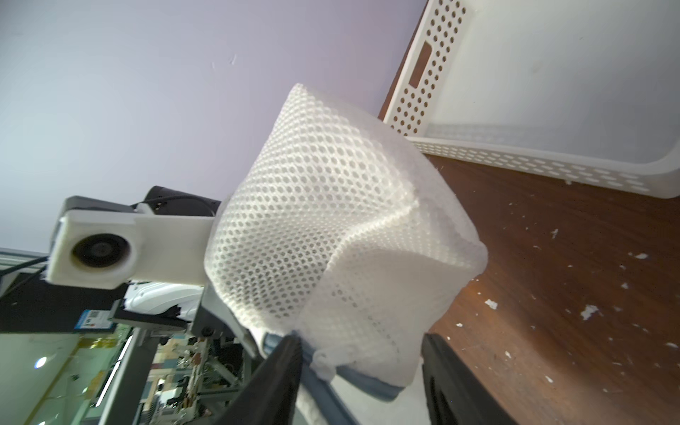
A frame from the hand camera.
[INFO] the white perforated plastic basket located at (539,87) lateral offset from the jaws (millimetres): right 218
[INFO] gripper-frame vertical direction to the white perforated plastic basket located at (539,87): up
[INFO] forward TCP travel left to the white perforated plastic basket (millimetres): 250
